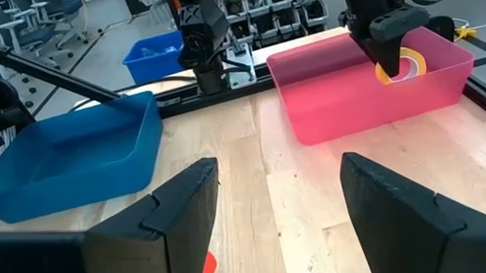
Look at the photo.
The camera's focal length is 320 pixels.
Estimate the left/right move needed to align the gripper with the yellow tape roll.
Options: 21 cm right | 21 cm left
21 cm right
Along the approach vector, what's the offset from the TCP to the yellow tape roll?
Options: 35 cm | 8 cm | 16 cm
35 cm
